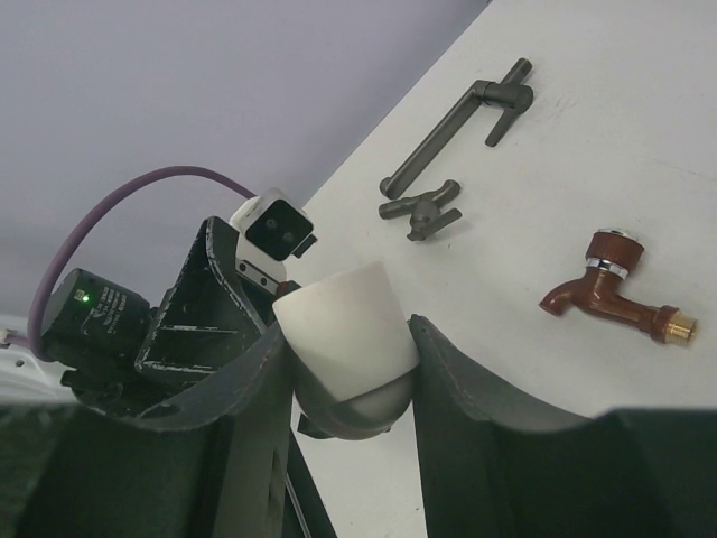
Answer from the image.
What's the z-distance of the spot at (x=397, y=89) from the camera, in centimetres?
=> The depth is 75.7 cm.
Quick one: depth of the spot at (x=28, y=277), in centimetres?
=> Its depth is about 65.5 cm.
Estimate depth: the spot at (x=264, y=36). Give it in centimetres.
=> Roughly 62.6 cm from the viewpoint.
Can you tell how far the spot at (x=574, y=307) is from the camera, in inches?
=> Approximately 14.4 in.
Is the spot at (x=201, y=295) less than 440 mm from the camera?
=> Yes
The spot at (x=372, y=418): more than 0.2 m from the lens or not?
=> No
